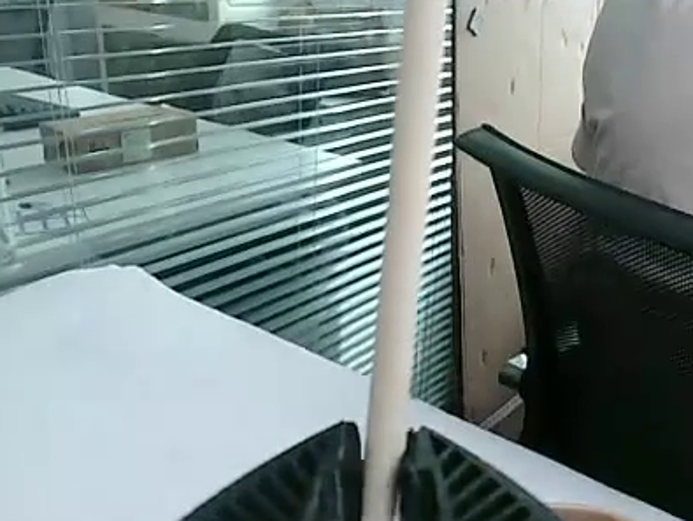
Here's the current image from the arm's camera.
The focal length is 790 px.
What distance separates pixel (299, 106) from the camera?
About 107.3 centimetres from the camera.
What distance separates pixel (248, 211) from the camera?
About 103.8 centimetres from the camera.
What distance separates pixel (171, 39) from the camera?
About 91.2 centimetres from the camera.
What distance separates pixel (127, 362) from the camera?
About 63.1 centimetres from the camera.
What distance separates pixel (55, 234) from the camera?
About 83.3 centimetres from the camera.
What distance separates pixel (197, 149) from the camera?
About 96.3 centimetres from the camera.
